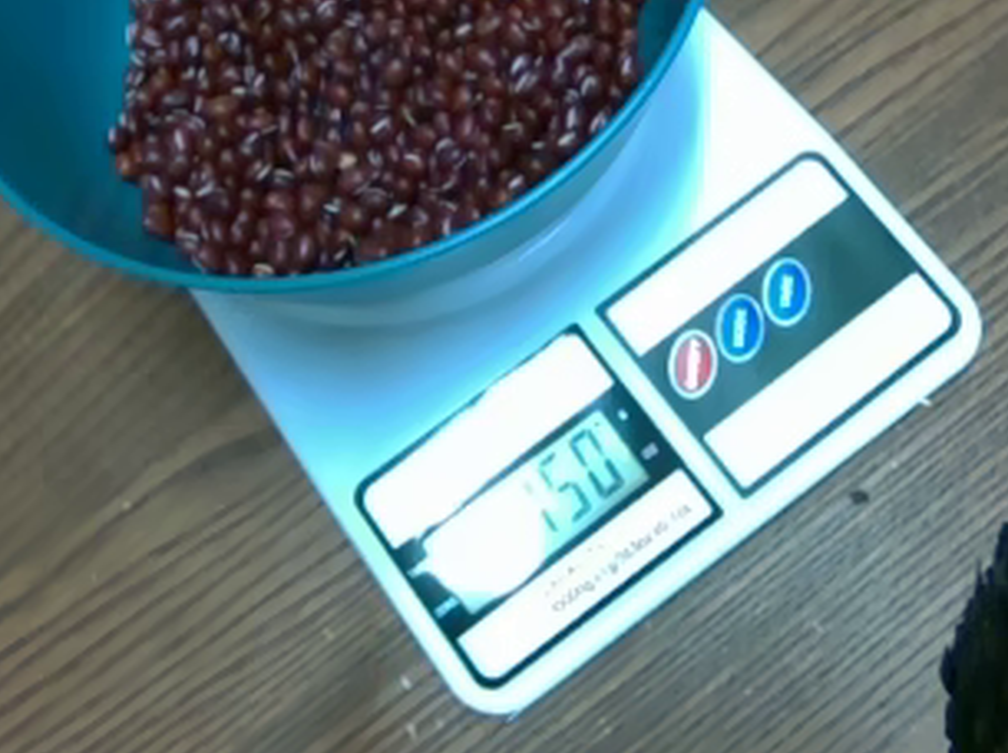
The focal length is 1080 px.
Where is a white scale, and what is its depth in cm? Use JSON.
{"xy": [556, 424], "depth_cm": 25.5}
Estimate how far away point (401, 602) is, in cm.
24.9
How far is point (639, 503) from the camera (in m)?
0.248
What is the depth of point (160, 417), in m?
0.292
